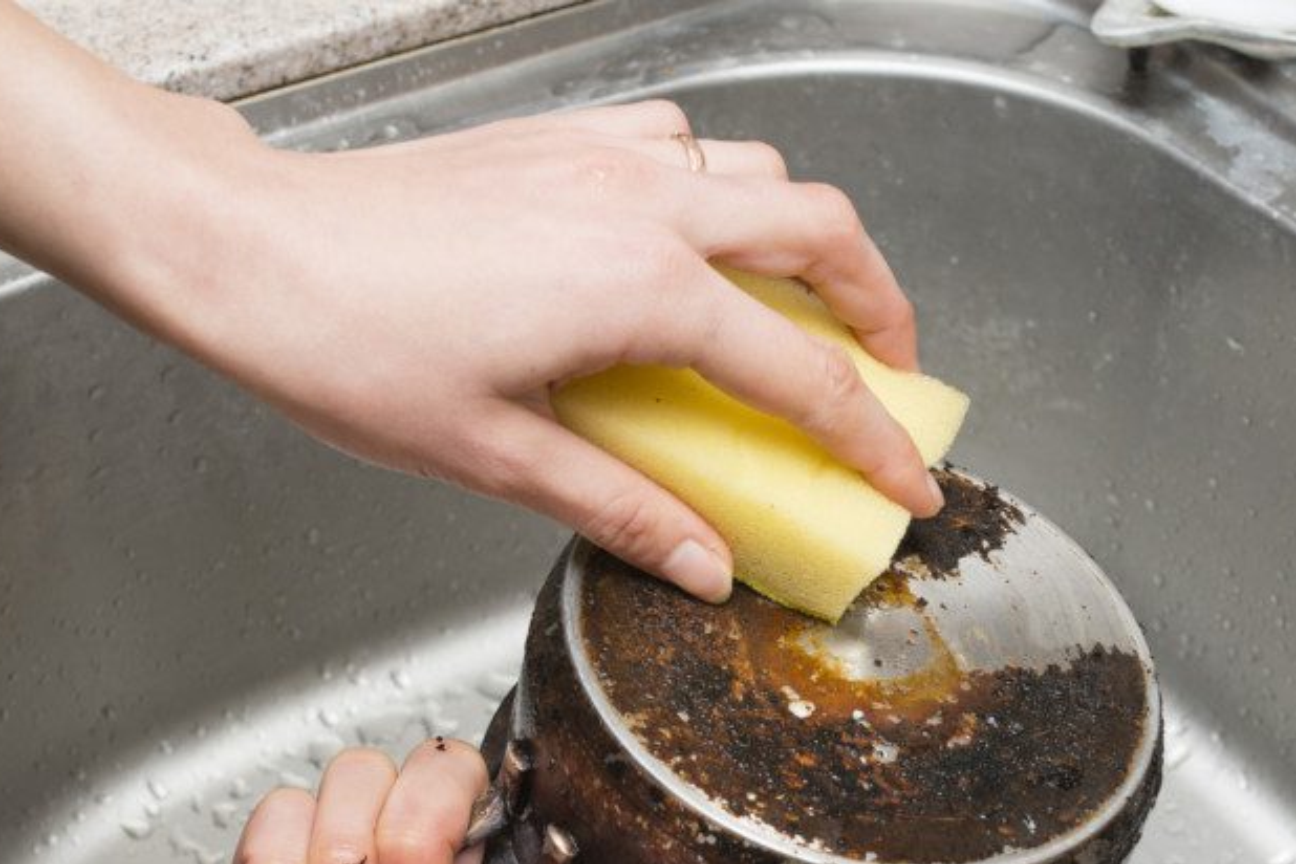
Q1. Please tell me the depth of the spot at pixel (252, 175) as seen from the camera. Reply in plain English.
A1. Measured from the camera, the spot at pixel (252, 175) is 64.3 centimetres away.

Q2. What's the range from the camera to the yellow sponge near (766, 458)? Reply in plain English.
A2. In this image, the depth of the yellow sponge near (766, 458) is roughly 64.1 centimetres.

Q3. Okay, the burnt saucepan versus the spot at pixel (22, 598): which one's closer to the camera? Reply in plain English.
A3. Measured from the camera, the closer of the burnt saucepan and the spot at pixel (22, 598) is the burnt saucepan.

Q4. Judging by depth only, is the spot at pixel (575, 741) nearer to the viewer than the spot at pixel (95, 447)? (Y/N)
A4. Y

Q5. Any idea how far the yellow sponge near (766, 458) is from the burnt saucepan near (802, 812)? Reply in plain English.
A5. The 3D distance between the yellow sponge near (766, 458) and the burnt saucepan near (802, 812) comes to 8.9 centimetres.

Q6. Give an estimate of the distance between the spot at pixel (575, 741) and the spot at pixel (22, 598). Reply in plain English.
A6. In the real scene, the spot at pixel (575, 741) and the spot at pixel (22, 598) are separated by 26.6 centimetres, point to point.

Q7. distance the spot at pixel (95, 447) and the spot at pixel (252, 175)
Reply in plain English.
A7. Measured in 3D, the distance from the spot at pixel (95, 447) to the spot at pixel (252, 175) is 20.5 centimetres.

